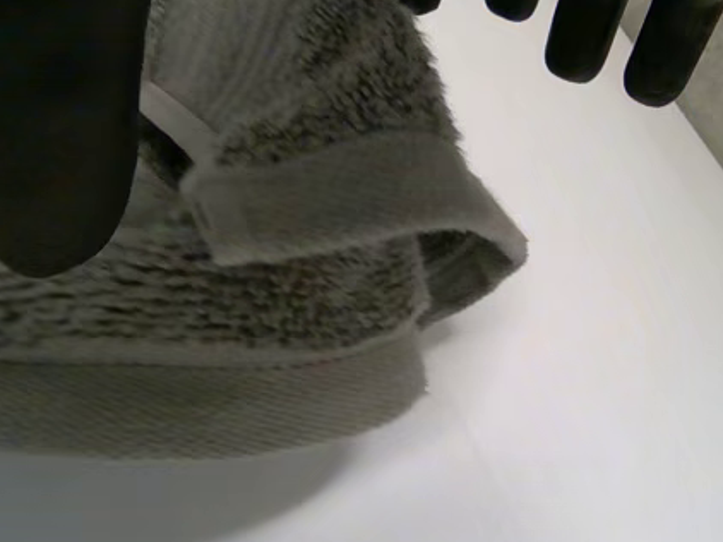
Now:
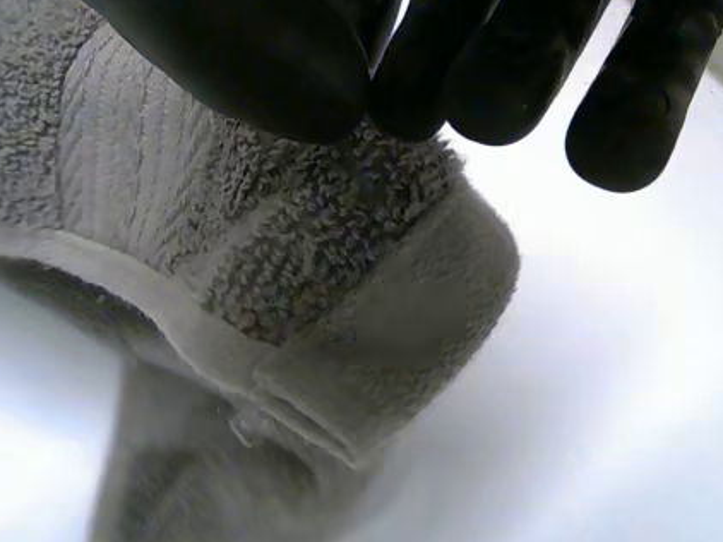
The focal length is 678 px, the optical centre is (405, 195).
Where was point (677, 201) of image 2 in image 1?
[661, 203]
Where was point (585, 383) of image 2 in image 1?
[589, 332]
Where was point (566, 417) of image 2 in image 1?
[572, 358]
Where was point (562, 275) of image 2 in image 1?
[573, 231]
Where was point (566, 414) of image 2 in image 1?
[572, 355]
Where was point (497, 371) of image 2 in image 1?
[517, 298]
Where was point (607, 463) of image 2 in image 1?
[604, 410]
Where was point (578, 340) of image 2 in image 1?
[584, 293]
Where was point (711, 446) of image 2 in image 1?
[686, 420]
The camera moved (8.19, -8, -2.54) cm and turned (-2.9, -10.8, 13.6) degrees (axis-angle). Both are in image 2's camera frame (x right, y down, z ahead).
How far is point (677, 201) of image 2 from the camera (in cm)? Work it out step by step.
Same point in image 1: (661, 203)
Lens distortion: small
Corrected for the turn = (661, 203) rotated by (2.9, 10.8, -13.6) degrees = (810, 85)
Disparity in x = 810 - 677 = 133 px
Pixels from centre = 810 - 405 = 405 px
Depth = (focal length * move right - pixels from centre * move ahead) / disparity = (678 * 8.19 - 405 * (-2.54)) / 133 = (5552.82 - (-1028.7)) / 133 = 6581.52 / 133 = 49.5 cm
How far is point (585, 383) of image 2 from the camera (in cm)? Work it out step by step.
Same point in image 1: (589, 332)
Lens distortion: small
Corrected for the turn = (589, 332) rotated by (2.9, 10.8, -13.6) degrees = (758, 240)
Disparity in x = 758 - 585 = 173 px
Pixels from centre = 758 - 405 = 353 px
Depth = (focal length * move right - pixels from centre * move ahead) / disparity = (678 * 8.19 - 353 * (-2.54)) / 173 = (5552.82 - (-896.62)) / 173 = 6449.44 / 173 = 37.3 cm
